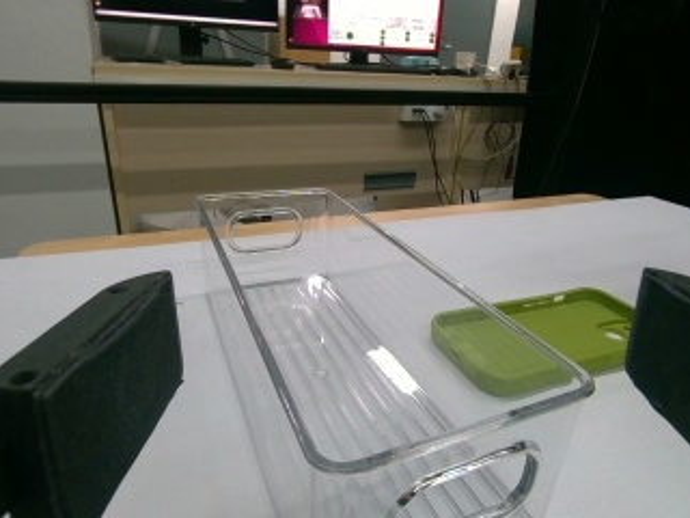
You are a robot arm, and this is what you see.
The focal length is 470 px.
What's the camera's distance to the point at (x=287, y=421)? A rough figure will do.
0.14 m.

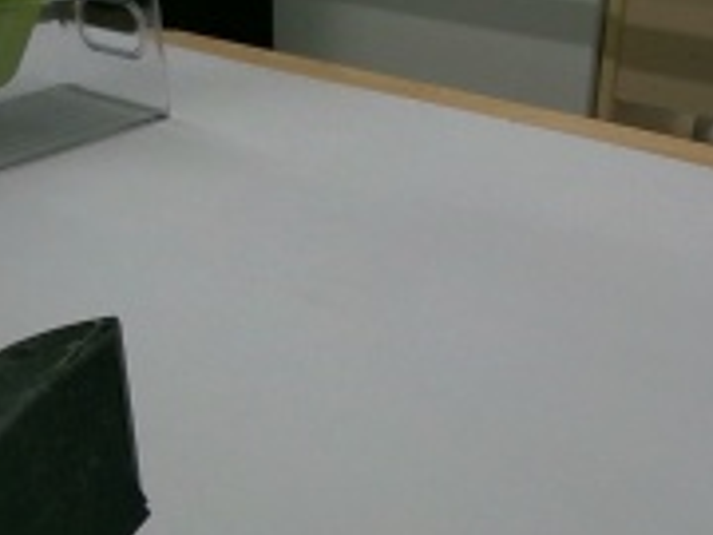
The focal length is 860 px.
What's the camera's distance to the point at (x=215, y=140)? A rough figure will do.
0.46 m.

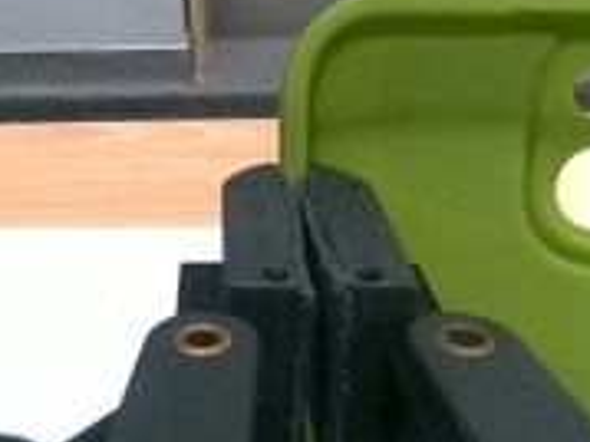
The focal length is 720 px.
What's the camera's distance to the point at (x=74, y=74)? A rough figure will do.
1.41 m.

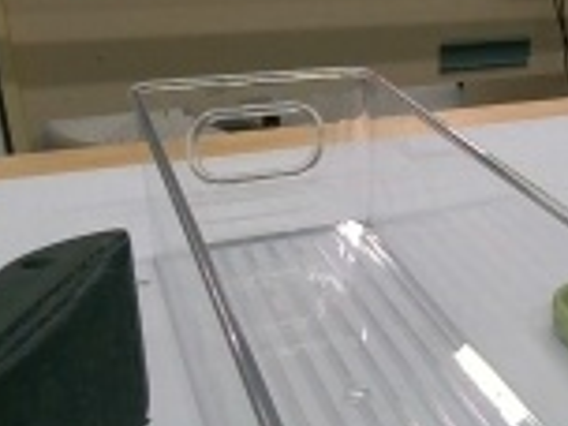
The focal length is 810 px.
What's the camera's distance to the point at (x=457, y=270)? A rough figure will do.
0.28 m.

